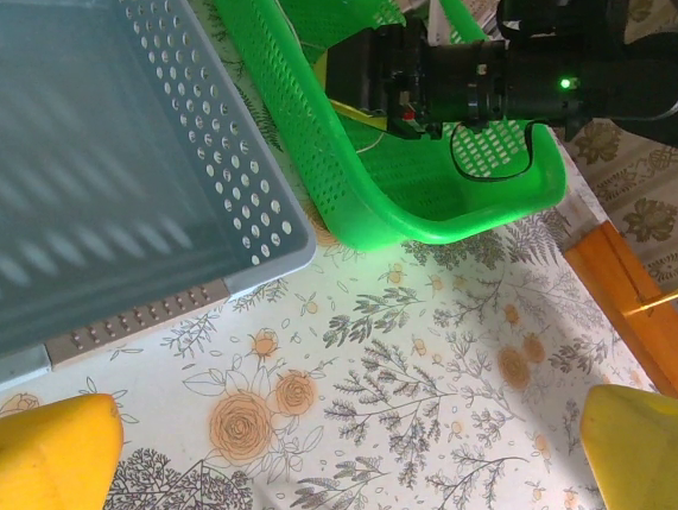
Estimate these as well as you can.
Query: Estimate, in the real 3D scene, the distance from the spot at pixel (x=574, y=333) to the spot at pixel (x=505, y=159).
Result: Best guess: 200 millimetres.
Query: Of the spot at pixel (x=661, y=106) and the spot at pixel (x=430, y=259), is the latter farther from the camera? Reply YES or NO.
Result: YES.
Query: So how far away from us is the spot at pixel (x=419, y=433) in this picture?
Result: 345 millimetres.
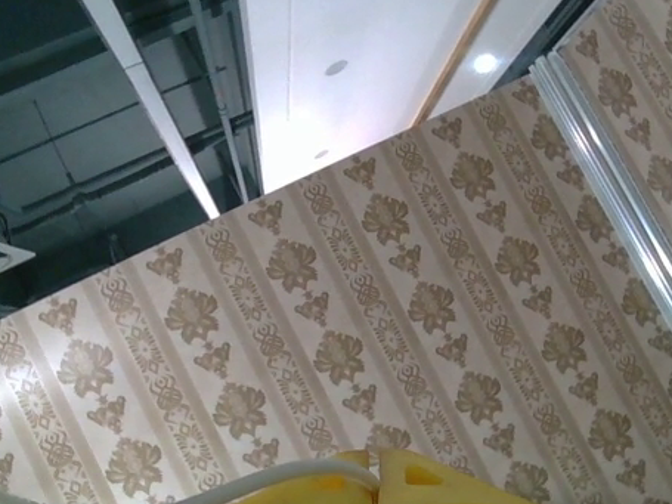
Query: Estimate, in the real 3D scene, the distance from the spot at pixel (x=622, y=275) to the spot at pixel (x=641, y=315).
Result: Best guess: 63 millimetres.
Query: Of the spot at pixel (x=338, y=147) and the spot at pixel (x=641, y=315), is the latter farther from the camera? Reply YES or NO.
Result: NO.
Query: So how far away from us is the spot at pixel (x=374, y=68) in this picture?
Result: 3440 millimetres.
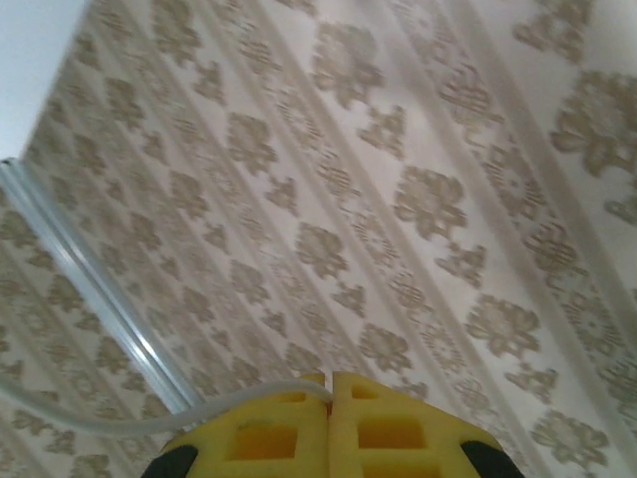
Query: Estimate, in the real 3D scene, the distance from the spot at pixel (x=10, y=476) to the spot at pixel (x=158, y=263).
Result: Best guess: 377 millimetres.
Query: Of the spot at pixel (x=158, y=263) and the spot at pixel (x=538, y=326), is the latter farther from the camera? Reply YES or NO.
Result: NO.
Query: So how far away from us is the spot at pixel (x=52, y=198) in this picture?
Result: 735 millimetres.
